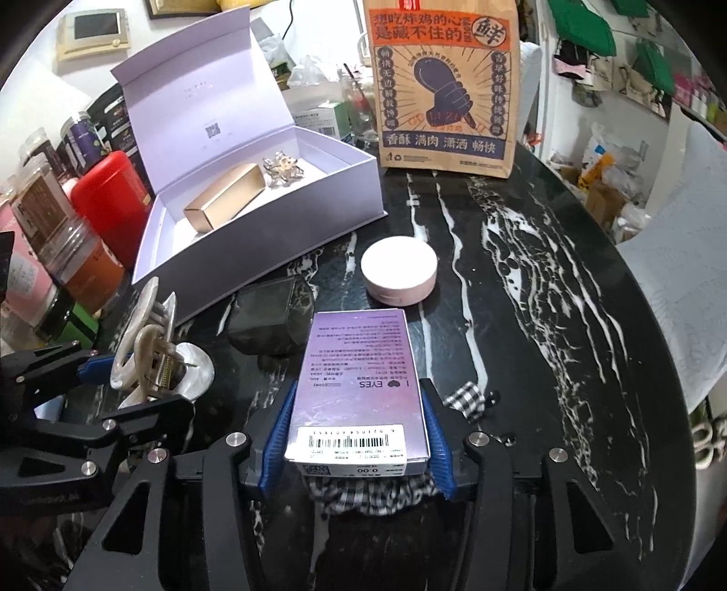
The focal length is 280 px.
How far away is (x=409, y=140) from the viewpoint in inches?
10.40

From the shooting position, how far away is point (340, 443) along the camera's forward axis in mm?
87

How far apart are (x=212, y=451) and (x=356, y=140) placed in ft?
1.480

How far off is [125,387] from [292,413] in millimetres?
102

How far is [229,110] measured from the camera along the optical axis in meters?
0.286

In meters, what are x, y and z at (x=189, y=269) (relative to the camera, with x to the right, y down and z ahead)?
(-0.128, -0.031, 0.183)

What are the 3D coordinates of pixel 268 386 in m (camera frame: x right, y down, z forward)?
(-0.055, 0.046, 0.162)

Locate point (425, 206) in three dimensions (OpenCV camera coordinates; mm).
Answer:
(64, -98, 246)

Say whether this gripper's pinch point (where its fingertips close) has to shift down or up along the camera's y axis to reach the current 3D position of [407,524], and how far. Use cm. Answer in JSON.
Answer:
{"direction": "down", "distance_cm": 6.5}

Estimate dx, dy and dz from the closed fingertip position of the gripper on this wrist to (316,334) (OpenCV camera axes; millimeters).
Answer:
(-22, -25, 8)

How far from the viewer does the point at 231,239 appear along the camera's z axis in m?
0.188

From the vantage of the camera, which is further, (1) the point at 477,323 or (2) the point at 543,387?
(1) the point at 477,323

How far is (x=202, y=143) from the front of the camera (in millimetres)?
290

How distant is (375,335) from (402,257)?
0.219 ft

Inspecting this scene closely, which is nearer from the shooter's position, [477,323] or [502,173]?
[477,323]

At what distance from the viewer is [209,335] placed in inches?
7.70

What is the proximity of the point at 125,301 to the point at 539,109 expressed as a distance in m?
2.140

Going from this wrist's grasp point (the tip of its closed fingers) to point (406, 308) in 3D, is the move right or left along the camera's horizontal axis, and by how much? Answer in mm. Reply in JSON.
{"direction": "right", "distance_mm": 30}

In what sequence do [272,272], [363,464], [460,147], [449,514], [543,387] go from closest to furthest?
1. [363,464]
2. [449,514]
3. [543,387]
4. [272,272]
5. [460,147]

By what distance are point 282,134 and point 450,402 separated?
15.25 inches

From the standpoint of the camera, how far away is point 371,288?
178 mm

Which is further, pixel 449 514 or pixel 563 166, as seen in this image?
pixel 563 166

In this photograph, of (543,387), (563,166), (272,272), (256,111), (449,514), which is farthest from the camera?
(563,166)

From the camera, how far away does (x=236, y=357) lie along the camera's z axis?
179 millimetres

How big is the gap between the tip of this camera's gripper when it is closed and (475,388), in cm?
5.9

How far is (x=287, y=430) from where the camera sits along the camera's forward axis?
0.306 feet

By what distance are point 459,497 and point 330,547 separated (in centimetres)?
8.4
